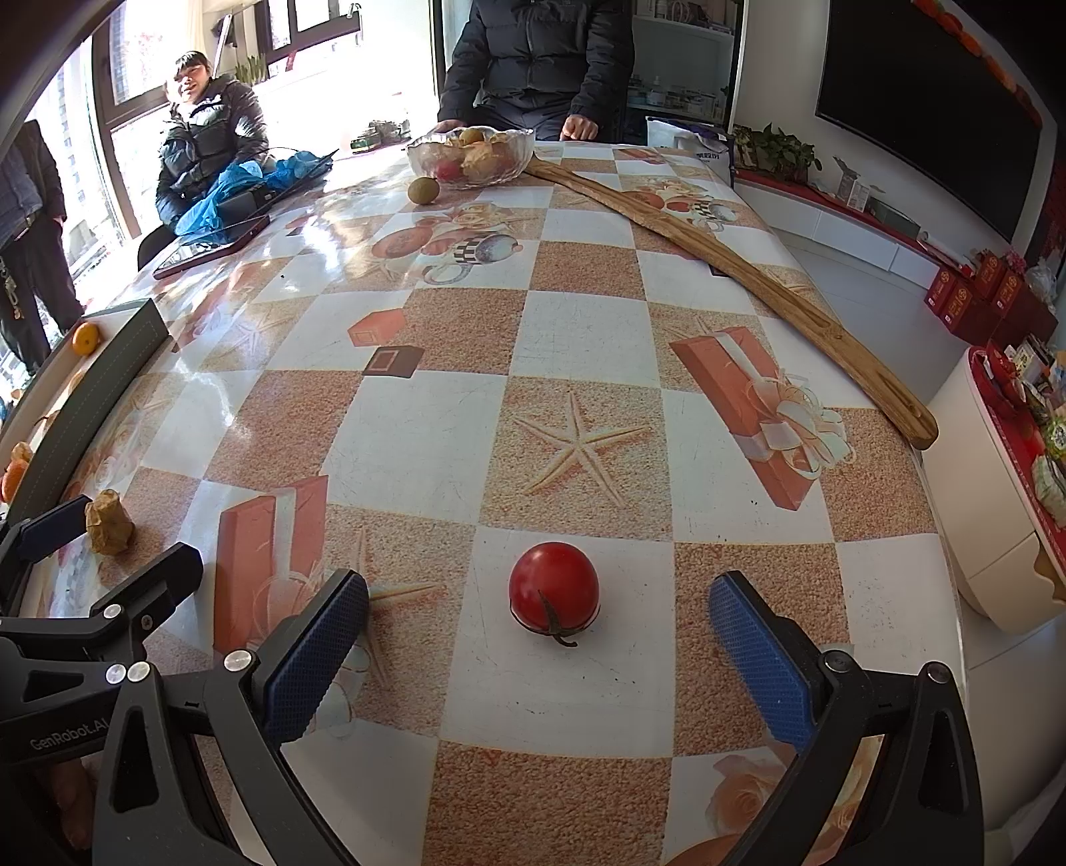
Looking through the camera, the glossy round red tomato is about 3.8 inches away.
The real width of the glossy round red tomato is roughly 1.0 inches.
Along the camera's viewing axis, the phone is 11.7 inches out.
